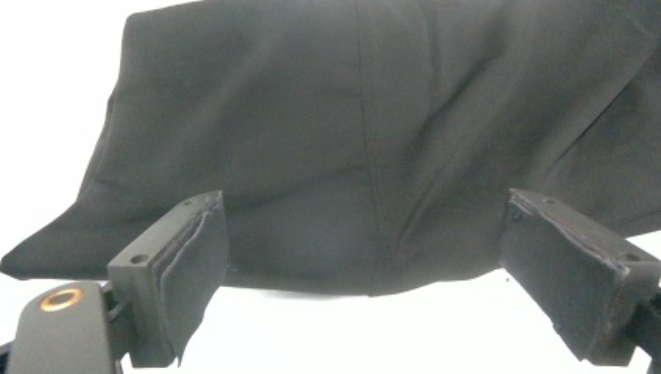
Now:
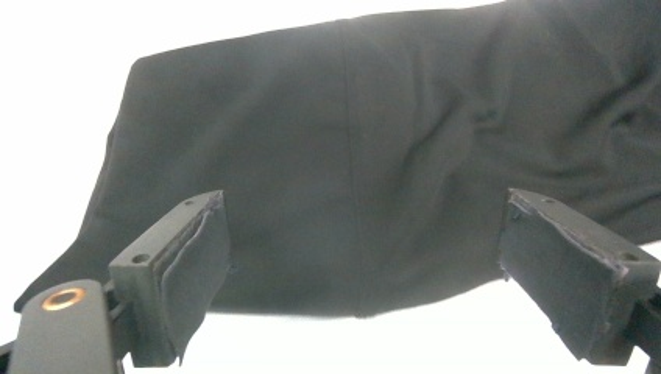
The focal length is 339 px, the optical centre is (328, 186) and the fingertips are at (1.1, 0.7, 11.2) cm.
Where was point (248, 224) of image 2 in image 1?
[254, 189]
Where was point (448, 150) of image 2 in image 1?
[467, 120]
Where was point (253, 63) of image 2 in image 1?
[258, 21]
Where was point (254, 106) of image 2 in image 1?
[260, 68]
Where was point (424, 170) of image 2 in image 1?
[442, 140]
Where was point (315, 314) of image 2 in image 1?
[326, 291]
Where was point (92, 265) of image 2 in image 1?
[90, 229]
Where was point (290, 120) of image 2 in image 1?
[299, 84]
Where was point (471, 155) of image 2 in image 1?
[491, 125]
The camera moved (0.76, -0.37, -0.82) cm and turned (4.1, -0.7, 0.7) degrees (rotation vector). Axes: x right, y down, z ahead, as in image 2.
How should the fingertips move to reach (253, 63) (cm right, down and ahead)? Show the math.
Same point in image 1: (258, 21)
Lens distortion: small
Without the rotation = (258, 21) rotated by (-4.1, 0.7, -0.7) degrees = (263, 51)
Parallax in y = 51 − 63 = -12 px
Pixels from centre = 51 − 186 = -135 px
Depth = (focal length × move down − pixels from centre × move ahead) ÷ parallax = (339 × (-0.37) − (-135) × (-0.82)) ÷ (-12) = (-125.43 − 110.7) ÷ (-12) = -236.13 ÷ (-12) = 19.7 cm
Right of the camera = (x − centre x) × depth ÷ focal length = (253 − 328) × 19.7 ÷ 339 = -4.4 cm
Down from the camera = (y − centre y) × depth ÷ focal length = (63 − 186) × 19.7 ÷ 339 = -7.1 cm
From the fingertips = (right, down, depth) − fingertips = (-4.4, -7.1, 19.7) − (1.1, 0.7, 11.2) = (-5.5, -7.8, 8.5) cm
Between the fingers? no
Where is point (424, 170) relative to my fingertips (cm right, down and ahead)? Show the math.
Same point in image 1: (442, 140)
Lens distortion: small
Without the rotation = (442, 140) rotated by (-4.1, 0.7, -0.7) degrees = (445, 163)
Parallax in x = 445 − 424 = 21 px
Pixels from centre = 445 − 328 = 117 px
Depth = (focal length × move right − pixels from centre × move ahead) ÷ parallax = (339 × 0.76 − 117 × (-0.82)) ÷ 21 = (257.64 − (-95.94)) ÷ 21 = 353.58 ÷ 21 = 16.8 cm
Right of the camera = (x − centre x) × depth ÷ focal length = (424 − 328) × 16.8 ÷ 339 = 4.8 cm
Down from the camera = (y − centre y) × depth ÷ focal length = (170 − 186) × 16.8 ÷ 339 = -0.8 cm
From the fingertips = (right, down, depth) − fingertips = (4.8, -0.8, 16.8) − (1.1, 0.7, 11.2) = (3.7, -1.5, 5.6) cm
Between the fingers? no
